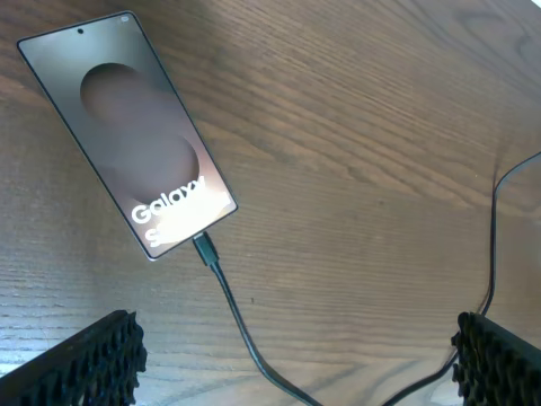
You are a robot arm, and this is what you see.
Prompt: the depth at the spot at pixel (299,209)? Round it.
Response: Roughly 13 in.

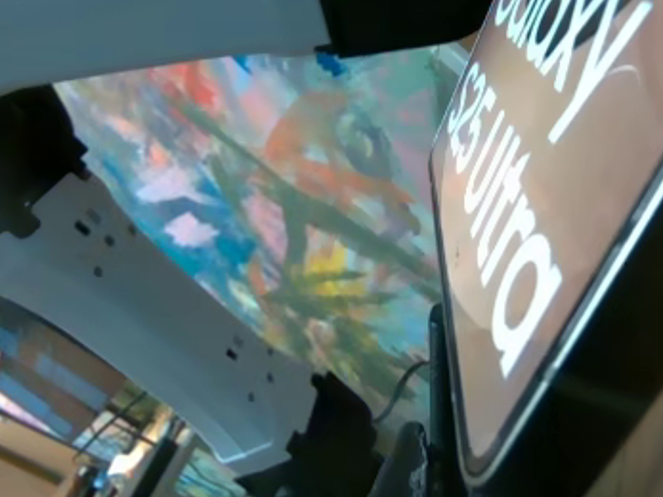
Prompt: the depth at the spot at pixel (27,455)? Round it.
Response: Roughly 145 in.

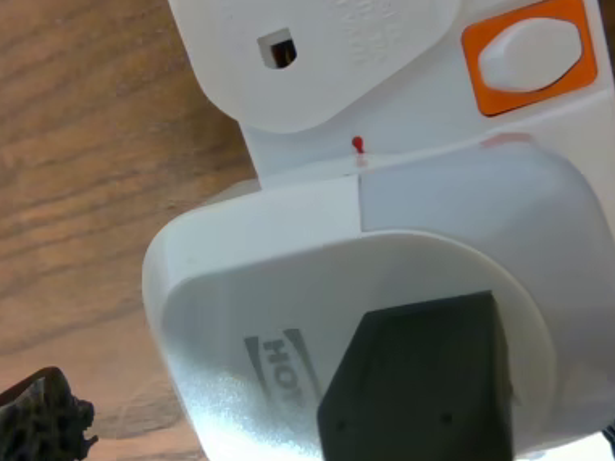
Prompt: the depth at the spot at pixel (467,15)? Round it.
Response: Roughly 3 in.

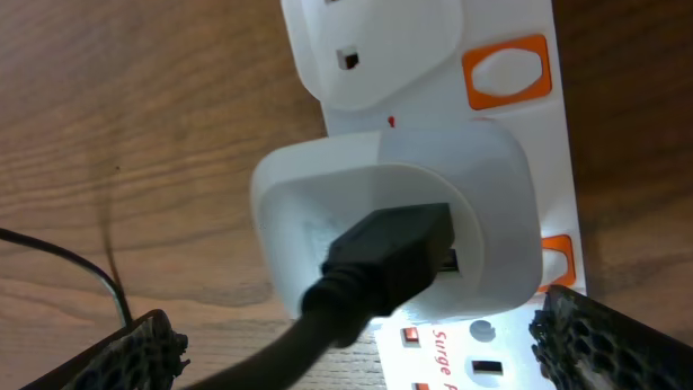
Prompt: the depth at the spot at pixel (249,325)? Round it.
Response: Roughly 7 in.

